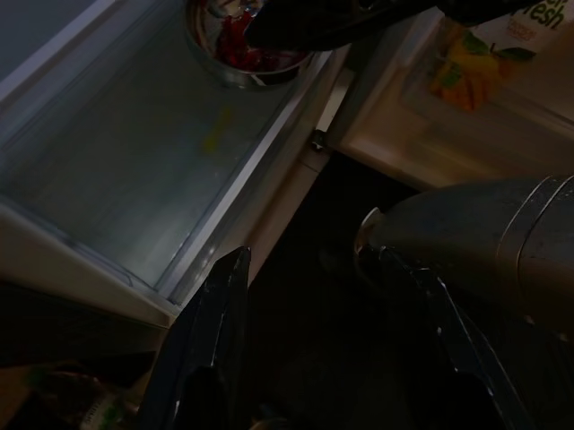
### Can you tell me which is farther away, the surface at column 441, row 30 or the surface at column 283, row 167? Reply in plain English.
The more distant is the surface at column 283, row 167.

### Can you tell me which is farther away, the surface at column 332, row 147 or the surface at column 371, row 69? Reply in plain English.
The more distant is the surface at column 332, row 147.

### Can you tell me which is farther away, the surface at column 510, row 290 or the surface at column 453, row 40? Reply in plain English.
The more distant is the surface at column 453, row 40.

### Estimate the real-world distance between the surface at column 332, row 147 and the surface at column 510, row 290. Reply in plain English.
Just about 0.586 m.

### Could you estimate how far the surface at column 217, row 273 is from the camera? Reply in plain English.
0.089 m or so.

